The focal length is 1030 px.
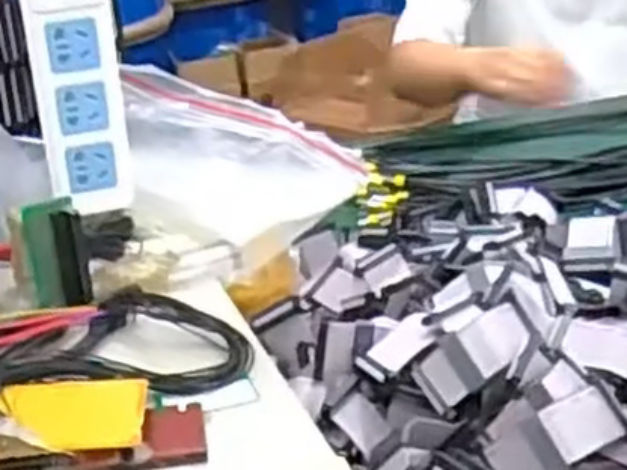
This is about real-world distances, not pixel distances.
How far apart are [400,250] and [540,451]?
25.7 centimetres

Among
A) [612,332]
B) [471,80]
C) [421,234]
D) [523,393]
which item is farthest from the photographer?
[471,80]

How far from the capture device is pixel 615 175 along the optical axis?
1261 mm

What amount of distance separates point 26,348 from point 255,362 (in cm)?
12.8

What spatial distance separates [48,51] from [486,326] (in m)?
0.331

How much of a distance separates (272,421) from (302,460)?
0.097ft

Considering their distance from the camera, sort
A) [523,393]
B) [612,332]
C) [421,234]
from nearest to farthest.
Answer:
[523,393], [612,332], [421,234]

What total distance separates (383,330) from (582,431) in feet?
0.457

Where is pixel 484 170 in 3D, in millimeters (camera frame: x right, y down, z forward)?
(207, -77, 1296)

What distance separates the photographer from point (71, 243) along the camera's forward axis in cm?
58.1

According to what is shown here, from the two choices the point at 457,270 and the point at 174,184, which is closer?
the point at 457,270

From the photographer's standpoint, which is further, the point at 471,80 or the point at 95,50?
the point at 471,80

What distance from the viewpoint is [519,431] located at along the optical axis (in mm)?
599

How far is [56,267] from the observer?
22.98 inches

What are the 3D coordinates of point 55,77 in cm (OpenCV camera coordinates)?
(-17.2, -10.5, 68.0)

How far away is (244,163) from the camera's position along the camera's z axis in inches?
32.11

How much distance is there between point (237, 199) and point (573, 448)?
0.335 m

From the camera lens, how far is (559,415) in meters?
0.593

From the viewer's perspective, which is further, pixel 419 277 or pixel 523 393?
pixel 419 277

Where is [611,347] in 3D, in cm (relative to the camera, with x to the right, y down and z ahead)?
(18.2, 7.0, 65.2)

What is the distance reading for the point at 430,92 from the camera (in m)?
1.492

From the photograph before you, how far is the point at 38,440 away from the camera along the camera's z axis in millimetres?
443

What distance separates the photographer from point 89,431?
17.89 inches
